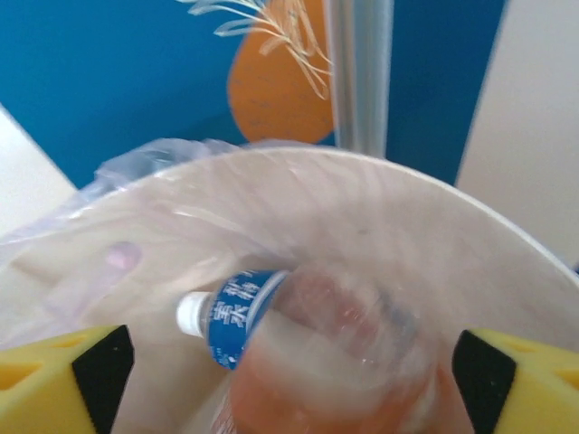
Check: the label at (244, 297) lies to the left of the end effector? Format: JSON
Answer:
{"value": true}
